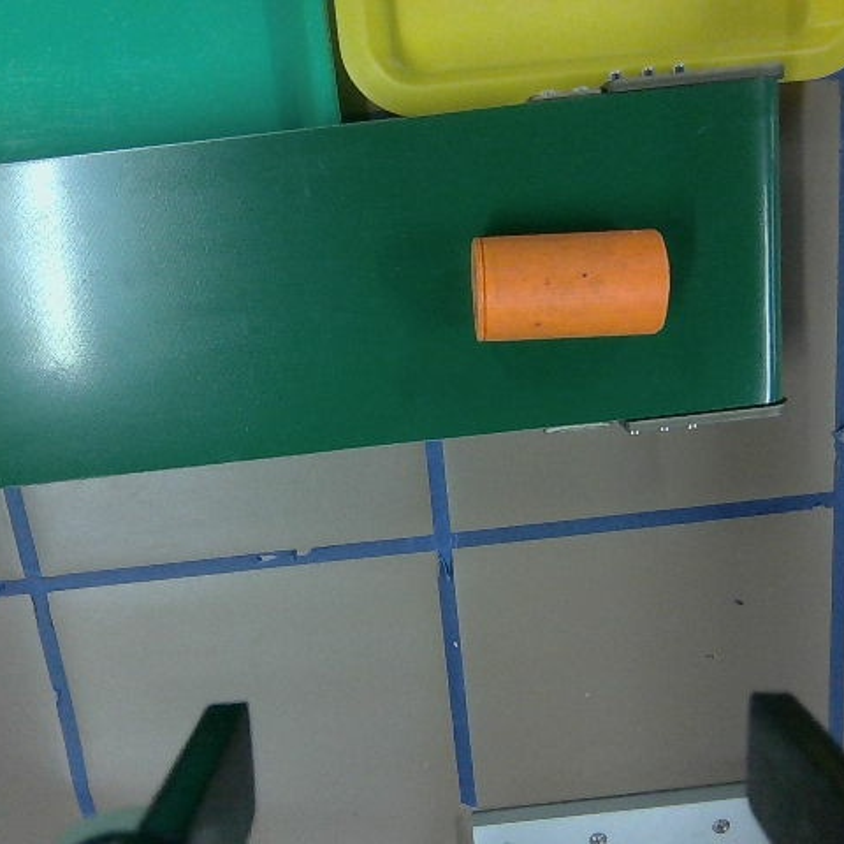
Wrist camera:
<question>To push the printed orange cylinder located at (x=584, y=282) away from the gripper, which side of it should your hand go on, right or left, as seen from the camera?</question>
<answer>left</answer>
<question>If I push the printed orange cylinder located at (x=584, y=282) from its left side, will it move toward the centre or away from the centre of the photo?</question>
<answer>away from the centre</answer>
